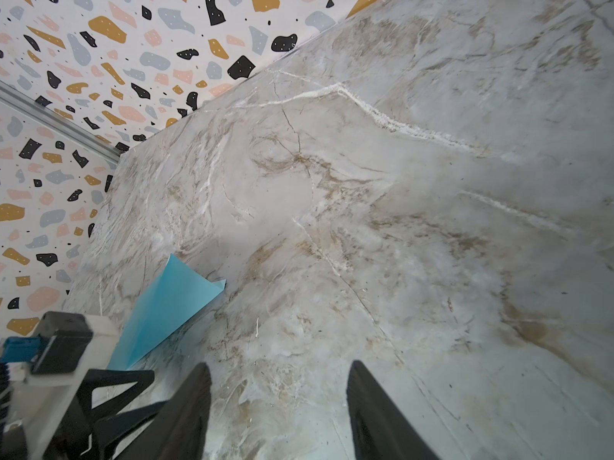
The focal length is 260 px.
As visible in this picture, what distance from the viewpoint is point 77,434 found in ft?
0.587

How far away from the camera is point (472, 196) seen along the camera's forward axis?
0.215 meters

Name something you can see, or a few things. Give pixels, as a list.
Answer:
- plane (171, 311)

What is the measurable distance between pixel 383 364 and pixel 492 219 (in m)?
0.127

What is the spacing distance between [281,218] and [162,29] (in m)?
0.409

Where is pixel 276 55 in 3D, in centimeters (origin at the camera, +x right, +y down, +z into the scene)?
(-5.7, -29.7, 46.3)

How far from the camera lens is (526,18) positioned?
0.243 m

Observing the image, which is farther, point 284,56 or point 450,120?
point 284,56

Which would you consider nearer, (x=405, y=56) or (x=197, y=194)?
(x=405, y=56)

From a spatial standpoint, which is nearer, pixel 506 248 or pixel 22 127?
pixel 506 248

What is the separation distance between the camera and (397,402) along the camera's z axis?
192mm

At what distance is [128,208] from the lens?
55.3 centimetres

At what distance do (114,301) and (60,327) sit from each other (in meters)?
0.342

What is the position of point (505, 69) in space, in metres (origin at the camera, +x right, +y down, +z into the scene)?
(0.165, -0.127, 0.236)

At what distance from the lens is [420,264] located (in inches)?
8.50

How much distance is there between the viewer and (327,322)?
236mm

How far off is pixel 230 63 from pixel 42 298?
2.276 feet

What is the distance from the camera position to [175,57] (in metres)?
0.472
